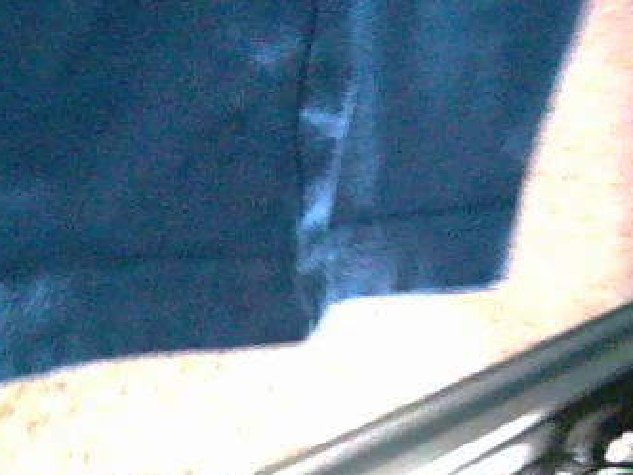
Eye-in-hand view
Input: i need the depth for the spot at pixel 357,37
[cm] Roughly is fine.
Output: 17
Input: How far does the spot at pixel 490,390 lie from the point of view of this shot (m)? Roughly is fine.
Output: 0.30
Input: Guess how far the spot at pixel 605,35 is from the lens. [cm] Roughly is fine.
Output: 24
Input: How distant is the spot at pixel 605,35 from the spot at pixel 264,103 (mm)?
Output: 130
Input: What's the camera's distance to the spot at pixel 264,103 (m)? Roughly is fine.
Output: 0.17
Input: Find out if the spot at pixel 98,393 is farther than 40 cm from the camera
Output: No
